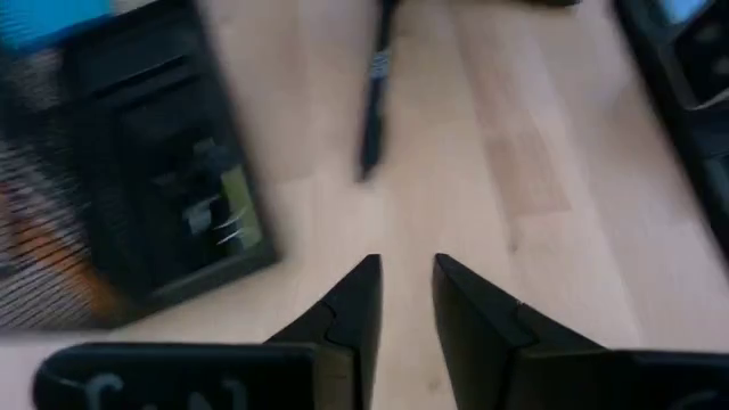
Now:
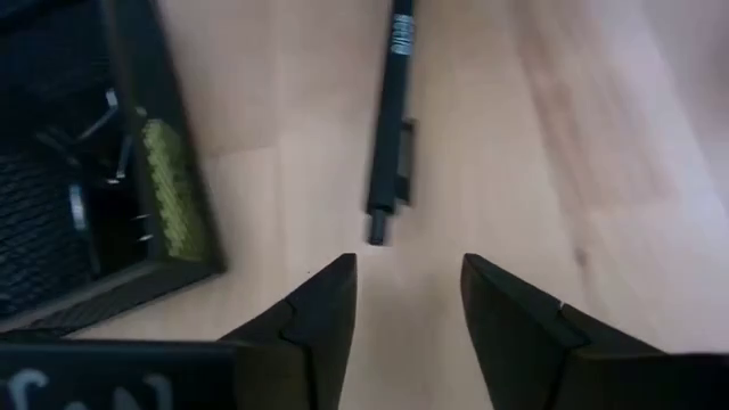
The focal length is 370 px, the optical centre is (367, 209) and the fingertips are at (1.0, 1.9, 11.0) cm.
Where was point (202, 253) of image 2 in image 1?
[264, 249]
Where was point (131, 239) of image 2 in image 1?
[222, 240]
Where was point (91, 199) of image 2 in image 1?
[199, 212]
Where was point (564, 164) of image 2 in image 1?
[502, 186]
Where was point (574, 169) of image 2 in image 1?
[509, 189]
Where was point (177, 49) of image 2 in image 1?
[239, 110]
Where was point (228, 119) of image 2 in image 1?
[278, 157]
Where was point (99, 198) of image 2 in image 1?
[204, 211]
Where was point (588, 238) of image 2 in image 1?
[518, 234]
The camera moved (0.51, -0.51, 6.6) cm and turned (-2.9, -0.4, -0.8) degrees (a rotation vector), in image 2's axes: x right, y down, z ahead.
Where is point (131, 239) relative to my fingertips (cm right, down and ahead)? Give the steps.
Match in image 1: (222, 240)
Lens distortion: small
Corrected for the turn = (222, 240) rotated by (2.9, 0.4, 0.8) degrees = (225, 219)
Parallax in x = 225 - 131 = 94 px
Pixels from centre = 225 - 367 = -142 px
Depth = (focal length * move right - pixels from centre * move ahead) / parallax = (370 * 0.51 - (-142) * 6.6) / 94 = (188.7 - (-937.2)) / 94 = 1125.9 / 94 = 12.0 cm
Right of the camera = (x - centre x) * depth / focal length = (131 - 367) * 12.0 / 370 = -7.7 cm
Down from the camera = (y - centre y) * depth / focal length = (239 - 209) * 12.0 / 370 = 1.0 cm
Offset = (right, down, depth) - fingertips = (-7.7, 1.0, 12.0) - (1.0, 1.9, 11.0) = (-8.7, -0.9, 1.0) cm
Between the fingers? no
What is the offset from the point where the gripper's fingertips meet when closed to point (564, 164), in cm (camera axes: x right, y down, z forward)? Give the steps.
Match in image 1: (502, 186)
Lens distortion: small
Corrected for the turn = (502, 186) rotated by (2.9, 0.4, 0.8) degrees = (506, 169)
Parallax in x = 506 - 564 = -58 px
Pixels from centre = 506 - 367 = 139 px
Depth = (focal length * move right - pixels from centre * move ahead) / parallax = (370 * 0.51 - 139 * 6.6) / (-58) = (188.7 - 917.4) / (-58) = -728.7 / (-58) = 12.6 cm
Right of the camera = (x - centre x) * depth / focal length = (564 - 367) * 12.6 / 370 = 6.7 cm
Down from the camera = (y - centre y) * depth / focal length = (164 - 209) * 12.6 / 370 = -1.5 cm
Offset = (right, down, depth) - fingertips = (6.7, -1.5, 12.6) - (1.0, 1.9, 11.0) = (5.7, -3.4, 1.6) cm
Between the fingers? no
